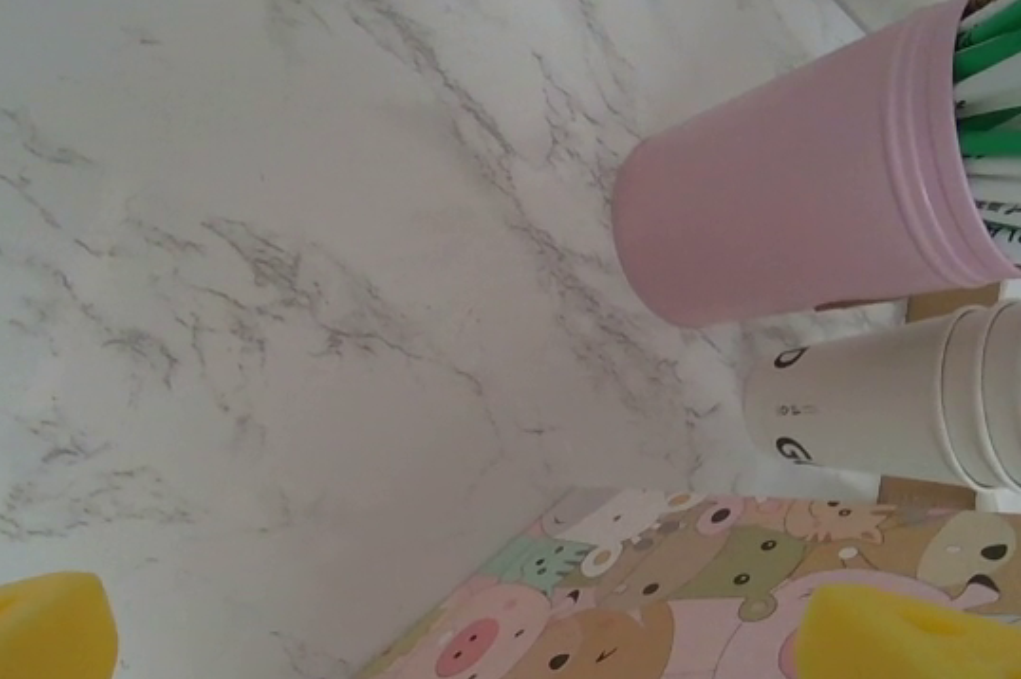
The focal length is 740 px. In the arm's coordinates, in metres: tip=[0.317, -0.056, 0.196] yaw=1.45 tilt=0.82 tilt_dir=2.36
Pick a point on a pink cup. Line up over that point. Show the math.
Pink cup: pixel (813, 192)
Where the gripper would land: (159, 522)
Error right in the image ≈ 0.215 m
Error up in the image ≈ 0.129 m
Image right, in the arm's axes = (cos(yaw), sin(yaw)) = (cos(1.45), sin(1.45)) = (0.121, 0.993)
Image up, in the arm's axes = (-sin(yaw), cos(yaw)) = (-0.993, 0.121)
Move = error right × image right + error up × image up = 0.215 × (0.121, 0.993) + 0.129 × (-0.993, 0.121) = (-0.102, 0.229) m
Target = tip + move = (0.317, -0.056) + (-0.102, 0.229) = (0.215, 0.173) m
Distance to move = √((-0.102)² + 0.229²) = 0.251 m
Lined up already (within 0.02 m)? 0.251 ≥ 0.02, so no
